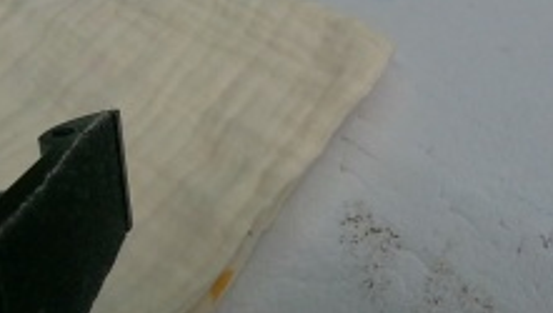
The spot at (188, 1) lies at roughly 21.0 cm from the camera.
From the camera's viewpoint, the closer of the spot at (334, 211) and the spot at (279, 91) is the spot at (334, 211).
The spot at (38, 236) has a depth from the camera of 7.3 cm.
